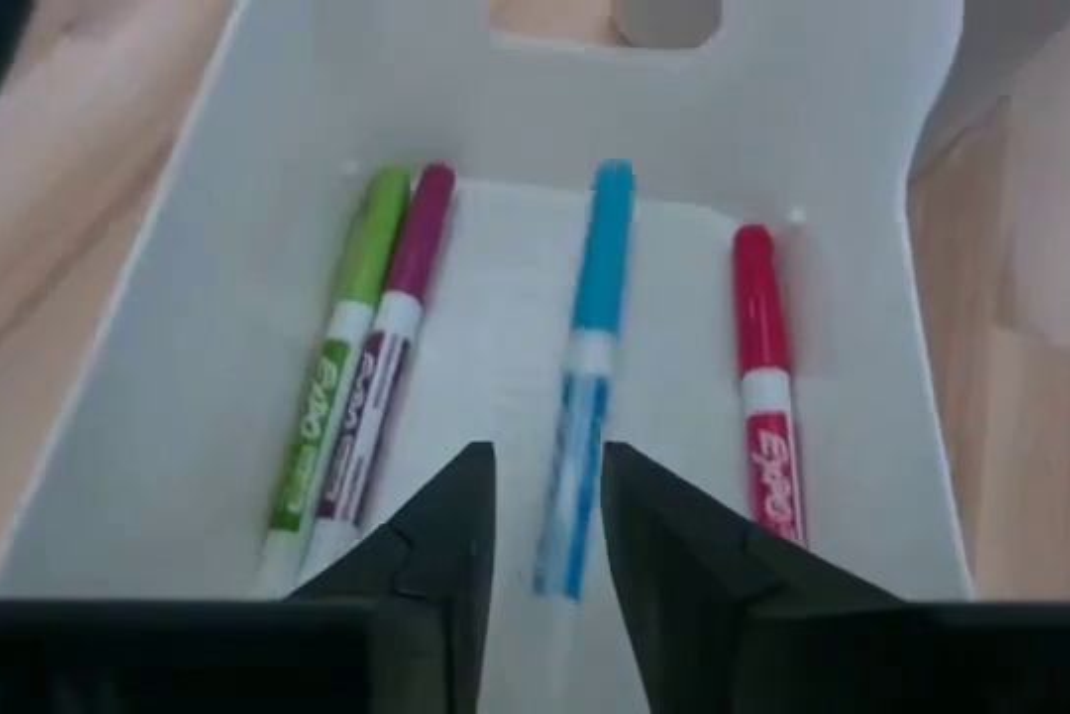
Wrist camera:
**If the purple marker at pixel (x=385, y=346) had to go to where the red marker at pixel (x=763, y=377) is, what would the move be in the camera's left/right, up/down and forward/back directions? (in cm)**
Right: 9.4 centimetres, then down: 0.8 centimetres, then back: 0.4 centimetres

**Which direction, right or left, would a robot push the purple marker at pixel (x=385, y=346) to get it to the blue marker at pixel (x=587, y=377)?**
Right

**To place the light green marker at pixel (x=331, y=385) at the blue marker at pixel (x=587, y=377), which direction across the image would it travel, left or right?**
Right

